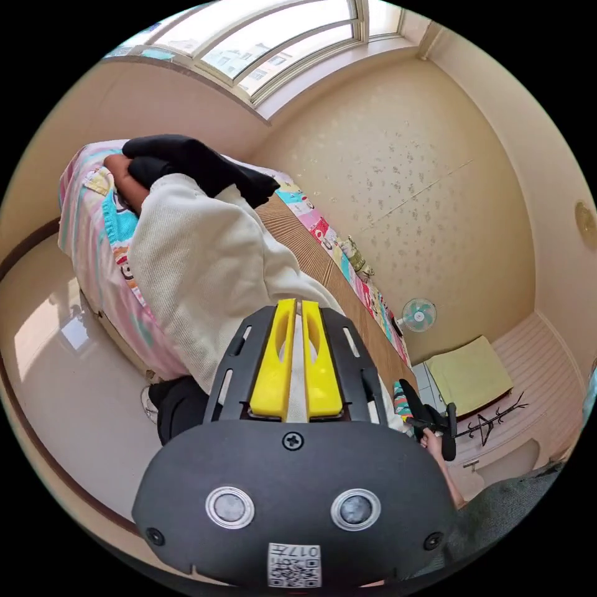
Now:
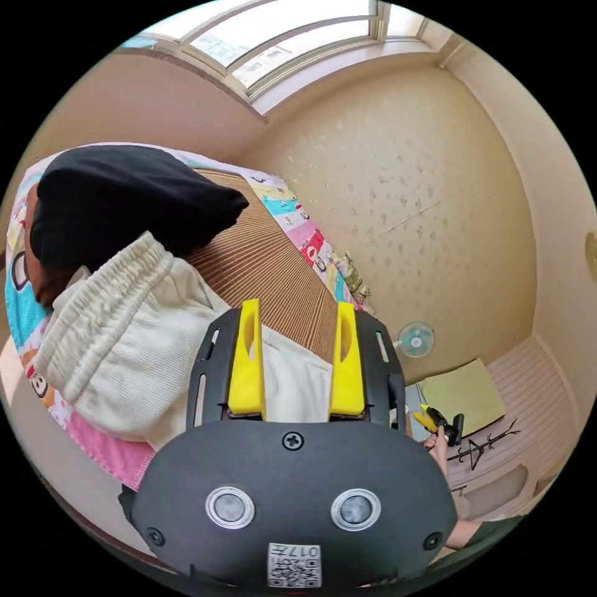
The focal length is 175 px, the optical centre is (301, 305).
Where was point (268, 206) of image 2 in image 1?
[281, 196]
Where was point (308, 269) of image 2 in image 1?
[317, 245]
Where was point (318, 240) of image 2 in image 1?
[323, 226]
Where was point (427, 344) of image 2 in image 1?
[430, 318]
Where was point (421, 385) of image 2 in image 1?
[428, 364]
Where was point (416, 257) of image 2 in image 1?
[413, 237]
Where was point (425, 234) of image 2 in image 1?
[420, 215]
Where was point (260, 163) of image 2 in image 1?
[267, 162]
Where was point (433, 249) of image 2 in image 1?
[429, 229]
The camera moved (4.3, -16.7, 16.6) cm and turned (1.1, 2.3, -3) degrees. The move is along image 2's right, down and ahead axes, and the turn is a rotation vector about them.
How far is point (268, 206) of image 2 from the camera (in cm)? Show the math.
Match in image 1: (281, 196)
Lens distortion: too large to triangulate
Depth by eye ≈ 92.3 cm
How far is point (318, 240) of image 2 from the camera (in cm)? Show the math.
Match in image 1: (323, 226)
Lens distortion: small
Without the rotation = (323, 226) rotated by (-1.1, -2.3, 3) degrees = (320, 231)
Parallax in y = 231 − 240 = -9 px, too small to triangulate
Depth by eye ≈ 142.3 cm
